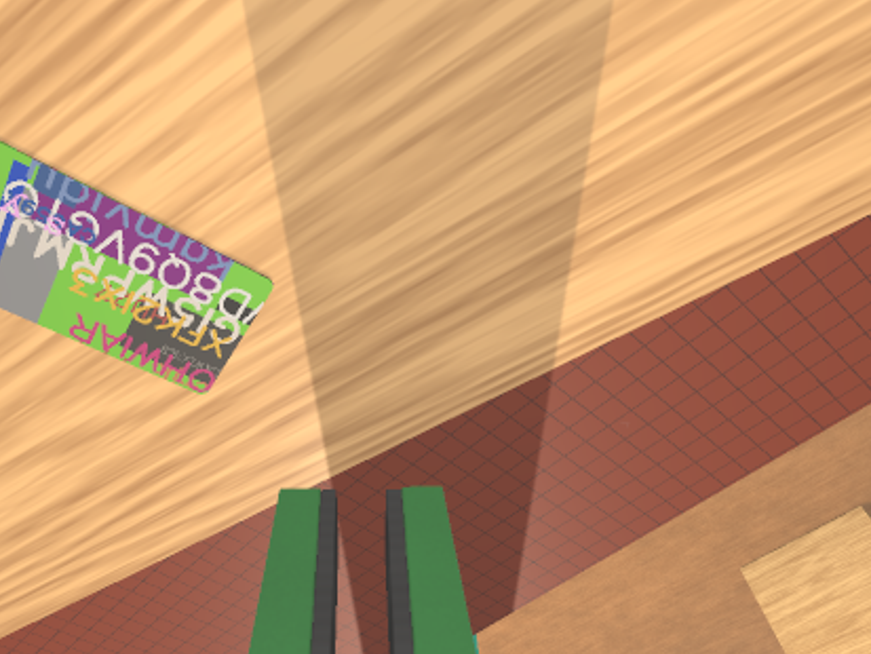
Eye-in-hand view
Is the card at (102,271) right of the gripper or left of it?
Left

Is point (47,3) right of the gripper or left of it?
Left

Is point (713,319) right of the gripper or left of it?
Right

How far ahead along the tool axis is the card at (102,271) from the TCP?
Roughly 106 mm

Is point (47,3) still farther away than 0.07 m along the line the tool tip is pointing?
Yes

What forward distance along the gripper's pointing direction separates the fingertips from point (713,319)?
Roughly 105 mm

